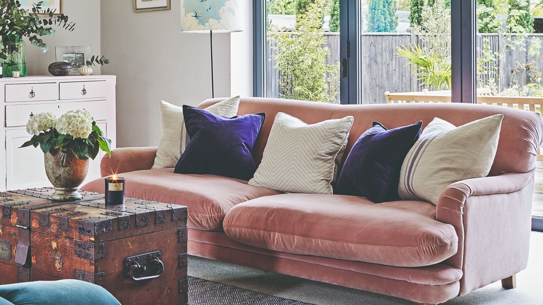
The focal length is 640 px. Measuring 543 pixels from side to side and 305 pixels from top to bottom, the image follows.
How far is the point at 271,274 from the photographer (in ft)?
10.8

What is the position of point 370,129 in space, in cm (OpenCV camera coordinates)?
(50, -12, 325)

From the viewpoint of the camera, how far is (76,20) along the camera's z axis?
6156mm

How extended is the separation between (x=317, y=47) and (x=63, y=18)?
241 cm

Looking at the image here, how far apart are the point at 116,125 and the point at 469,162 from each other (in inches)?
170

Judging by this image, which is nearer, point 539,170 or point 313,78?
point 539,170

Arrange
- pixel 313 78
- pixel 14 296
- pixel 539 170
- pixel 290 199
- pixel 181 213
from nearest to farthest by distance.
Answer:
pixel 14 296 → pixel 181 213 → pixel 290 199 → pixel 539 170 → pixel 313 78

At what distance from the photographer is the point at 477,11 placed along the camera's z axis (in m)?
4.08

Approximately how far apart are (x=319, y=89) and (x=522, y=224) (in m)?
2.29

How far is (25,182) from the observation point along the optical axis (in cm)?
521

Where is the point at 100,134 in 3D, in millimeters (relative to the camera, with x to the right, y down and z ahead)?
(-702, -74, 2612)

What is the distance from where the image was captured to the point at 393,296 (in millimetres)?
2900

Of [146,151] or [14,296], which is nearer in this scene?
[14,296]

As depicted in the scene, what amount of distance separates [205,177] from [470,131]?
1471mm

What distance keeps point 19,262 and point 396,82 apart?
288 centimetres

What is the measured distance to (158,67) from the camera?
5813 mm

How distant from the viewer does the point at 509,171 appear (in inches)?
116

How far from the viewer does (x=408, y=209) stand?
8.90ft

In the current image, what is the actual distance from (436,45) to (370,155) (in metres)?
1.55

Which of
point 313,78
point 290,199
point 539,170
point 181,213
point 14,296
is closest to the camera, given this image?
point 14,296

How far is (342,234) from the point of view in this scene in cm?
261

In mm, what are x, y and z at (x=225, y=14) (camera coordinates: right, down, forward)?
(-298, -891, 4143)

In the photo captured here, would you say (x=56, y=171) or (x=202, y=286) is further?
(x=202, y=286)
